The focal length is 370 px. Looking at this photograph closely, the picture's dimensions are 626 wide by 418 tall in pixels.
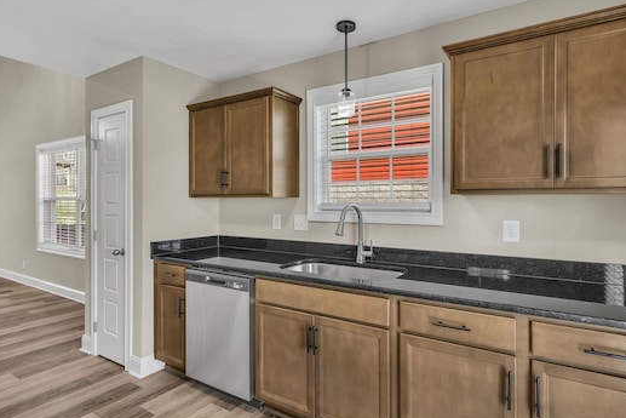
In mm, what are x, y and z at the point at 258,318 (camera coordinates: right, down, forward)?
(-333, 683, 2372)

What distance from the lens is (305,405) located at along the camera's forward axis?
2176mm

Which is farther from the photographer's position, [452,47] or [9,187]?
[9,187]

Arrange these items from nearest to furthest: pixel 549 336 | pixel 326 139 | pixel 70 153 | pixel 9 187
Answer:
pixel 549 336
pixel 326 139
pixel 70 153
pixel 9 187

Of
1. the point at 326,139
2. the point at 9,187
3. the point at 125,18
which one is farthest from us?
the point at 9,187

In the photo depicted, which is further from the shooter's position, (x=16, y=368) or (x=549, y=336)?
(x=16, y=368)

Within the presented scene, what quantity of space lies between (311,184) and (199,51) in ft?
4.35

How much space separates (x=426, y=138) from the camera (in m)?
2.46

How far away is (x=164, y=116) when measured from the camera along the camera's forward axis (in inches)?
124

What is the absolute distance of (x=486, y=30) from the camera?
2.19 metres

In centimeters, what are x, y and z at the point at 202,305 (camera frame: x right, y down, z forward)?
(-75, 67, 266)

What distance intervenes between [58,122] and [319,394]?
5.16 m

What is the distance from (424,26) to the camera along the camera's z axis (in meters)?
2.38

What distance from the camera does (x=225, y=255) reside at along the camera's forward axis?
312 cm

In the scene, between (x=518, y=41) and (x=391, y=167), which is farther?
(x=391, y=167)

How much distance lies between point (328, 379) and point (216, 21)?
7.53 ft

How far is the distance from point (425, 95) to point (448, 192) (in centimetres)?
68

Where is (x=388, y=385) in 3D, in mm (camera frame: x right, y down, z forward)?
(383, 890, 1854)

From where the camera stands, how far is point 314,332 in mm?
2112

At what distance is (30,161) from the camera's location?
5904mm

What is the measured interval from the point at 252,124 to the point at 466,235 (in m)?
1.75

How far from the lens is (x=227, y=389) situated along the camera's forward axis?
2.57 metres

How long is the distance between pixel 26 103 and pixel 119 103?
3.80m
